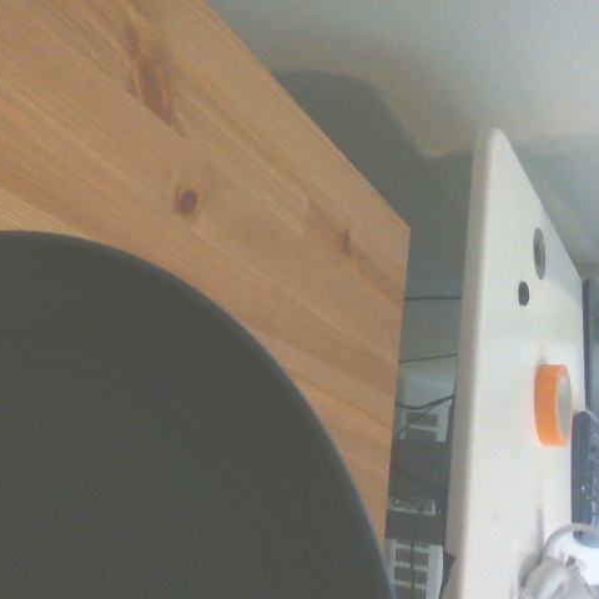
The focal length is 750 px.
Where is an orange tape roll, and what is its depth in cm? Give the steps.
Pixel: (553, 386)
Edges: (553, 365), (553, 444)
Span in the image = 444 − 365 = 79 px
Actual span ≈ 9.9 cm
Distance = focal length × actual span / span in the image = 750 × 9.9 / 79 = 94.0 cm
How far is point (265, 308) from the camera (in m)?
0.47
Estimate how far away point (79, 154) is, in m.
0.35
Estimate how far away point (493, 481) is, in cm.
78.4
